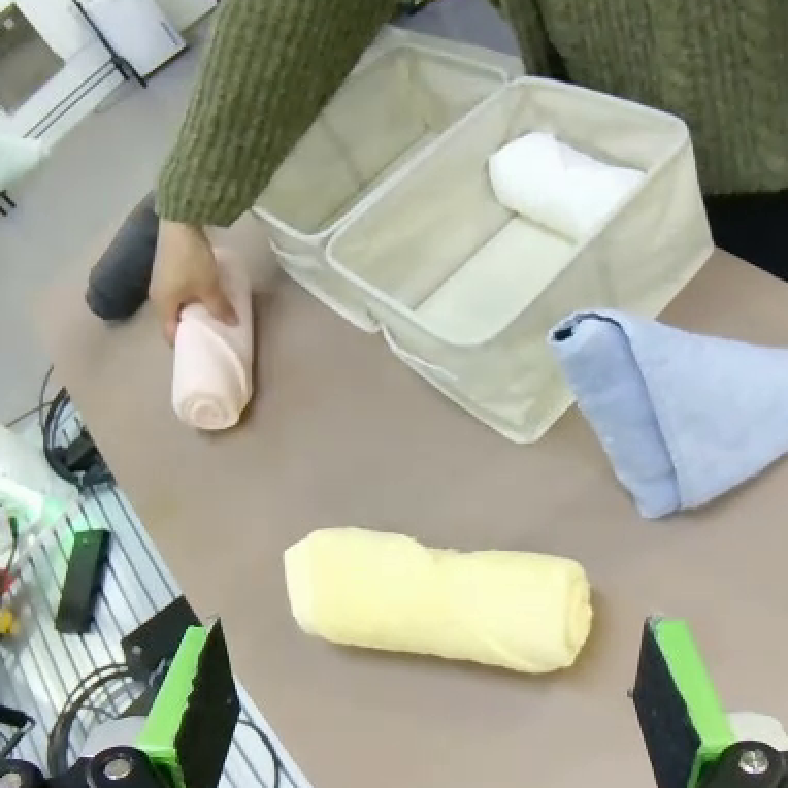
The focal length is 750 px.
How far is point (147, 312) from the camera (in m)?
0.959
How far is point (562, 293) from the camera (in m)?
0.550
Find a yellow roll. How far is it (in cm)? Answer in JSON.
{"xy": [438, 599], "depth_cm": 51.7}
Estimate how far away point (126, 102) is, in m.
3.699
